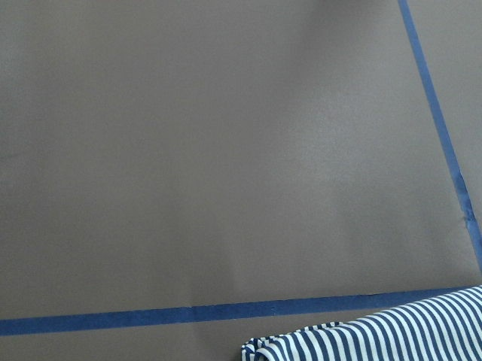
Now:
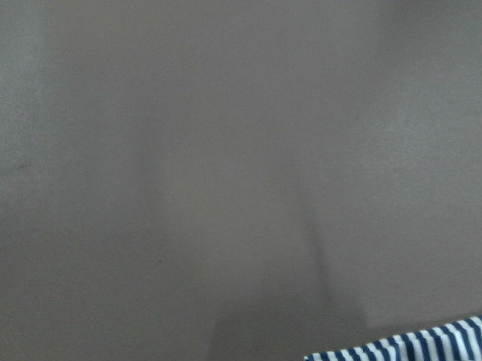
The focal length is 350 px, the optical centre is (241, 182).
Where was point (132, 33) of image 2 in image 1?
[106, 55]
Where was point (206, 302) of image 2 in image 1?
[167, 249]
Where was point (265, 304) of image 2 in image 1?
[208, 249]
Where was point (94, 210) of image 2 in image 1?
[80, 187]
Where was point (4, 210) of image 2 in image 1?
[5, 188]
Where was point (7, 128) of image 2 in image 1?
[3, 125]
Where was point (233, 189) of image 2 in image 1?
[185, 173]
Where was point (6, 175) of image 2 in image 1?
[5, 161]
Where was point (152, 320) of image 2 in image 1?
[128, 263]
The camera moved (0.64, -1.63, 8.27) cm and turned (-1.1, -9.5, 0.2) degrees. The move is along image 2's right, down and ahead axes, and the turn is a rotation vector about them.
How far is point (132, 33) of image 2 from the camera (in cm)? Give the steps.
Same point in image 1: (106, 55)
Lens distortion: small
With the camera's turn undone = (106, 55) rotated by (1.1, 9.5, -0.2) degrees = (168, 54)
Disparity in x = 168 - 132 = 36 px
Pixels from centre = 168 - 241 = -73 px
Depth = (focal length * move right - pixels from centre * move ahead) / disparity = (350 * 0.64 - (-73) * 8.27) / 36 = (224 - (-603.71)) / 36 = 827.71 / 36 = 23.0 cm
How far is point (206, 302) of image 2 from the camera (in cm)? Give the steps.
Same point in image 1: (167, 249)
Lens distortion: small
With the camera's turn undone = (167, 249) rotated by (1.1, 9.5, -0.2) degrees = (226, 241)
Disparity in y = 241 - 302 = -61 px
Pixels from centre = 241 - 182 = 59 px
Depth = (focal length * move down - pixels from centre * move ahead) / disparity = (350 * (-1.63) - 59 * 8.27) / (-61) = (-570.5 - 487.93) / (-61) = -1058.43 / (-61) = 17.4 cm
